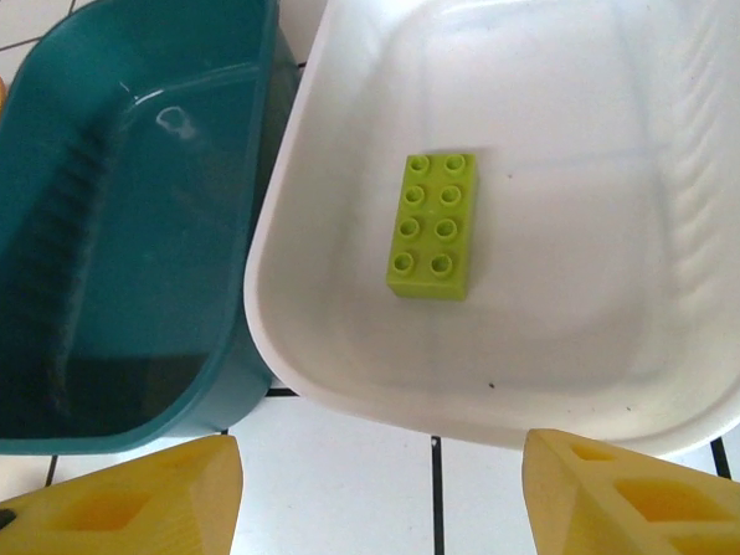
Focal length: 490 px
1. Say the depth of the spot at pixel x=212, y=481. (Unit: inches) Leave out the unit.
3.1
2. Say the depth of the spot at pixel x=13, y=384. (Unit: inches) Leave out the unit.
9.6
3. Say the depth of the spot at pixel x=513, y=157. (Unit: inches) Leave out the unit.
9.2
